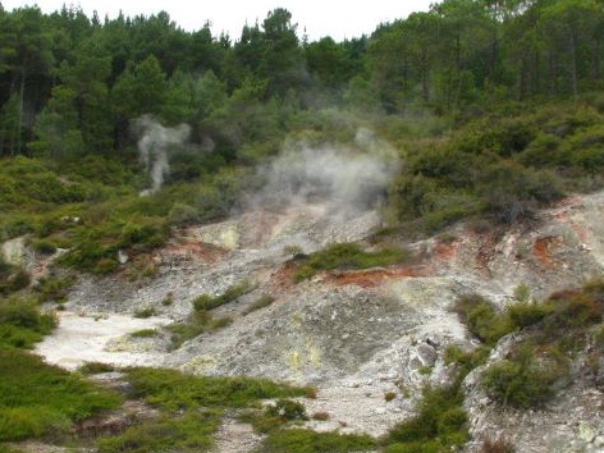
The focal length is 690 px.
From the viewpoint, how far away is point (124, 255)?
33.6m

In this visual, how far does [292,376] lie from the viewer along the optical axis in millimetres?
19332

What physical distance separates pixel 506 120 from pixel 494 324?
18.9 m

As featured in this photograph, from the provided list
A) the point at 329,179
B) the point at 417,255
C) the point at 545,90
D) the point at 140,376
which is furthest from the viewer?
the point at 545,90

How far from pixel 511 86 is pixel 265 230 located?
28034 mm

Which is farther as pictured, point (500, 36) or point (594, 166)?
point (500, 36)

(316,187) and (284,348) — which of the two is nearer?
(284,348)

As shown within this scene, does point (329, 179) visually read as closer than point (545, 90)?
Yes

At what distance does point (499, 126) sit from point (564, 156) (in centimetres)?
523

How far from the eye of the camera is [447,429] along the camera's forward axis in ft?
46.7

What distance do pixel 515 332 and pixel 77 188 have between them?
125ft

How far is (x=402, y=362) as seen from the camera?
19.1m

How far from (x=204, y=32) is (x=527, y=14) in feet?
112

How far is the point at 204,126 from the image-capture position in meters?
52.8

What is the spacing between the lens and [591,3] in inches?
1761

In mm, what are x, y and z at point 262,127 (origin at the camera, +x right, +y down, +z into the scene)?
(-2914, -7324, 51763)

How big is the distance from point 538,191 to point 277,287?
35.0ft

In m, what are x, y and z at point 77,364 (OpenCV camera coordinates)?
(-6.87, 4.21, 20.81)

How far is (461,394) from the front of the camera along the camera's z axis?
15.4 metres

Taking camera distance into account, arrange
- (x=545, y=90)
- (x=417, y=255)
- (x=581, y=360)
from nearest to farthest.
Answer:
1. (x=581, y=360)
2. (x=417, y=255)
3. (x=545, y=90)

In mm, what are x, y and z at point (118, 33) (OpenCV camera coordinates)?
(-18088, -18913, 68628)

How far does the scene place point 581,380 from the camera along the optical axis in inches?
529

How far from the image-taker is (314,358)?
20018 millimetres
